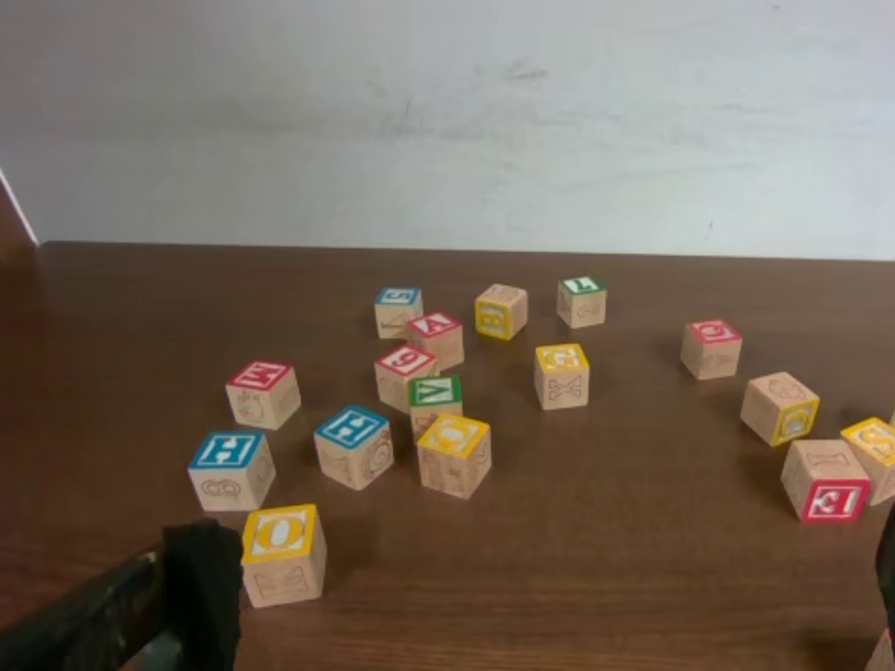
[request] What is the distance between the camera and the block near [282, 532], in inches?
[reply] Approx. 10.7 inches.
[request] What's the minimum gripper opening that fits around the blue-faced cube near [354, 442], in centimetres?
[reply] Approx. 4.7 centimetres.
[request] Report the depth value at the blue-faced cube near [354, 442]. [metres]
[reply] Approx. 0.325 metres.
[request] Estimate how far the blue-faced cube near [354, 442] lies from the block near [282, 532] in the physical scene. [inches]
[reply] Approx. 2.5 inches.
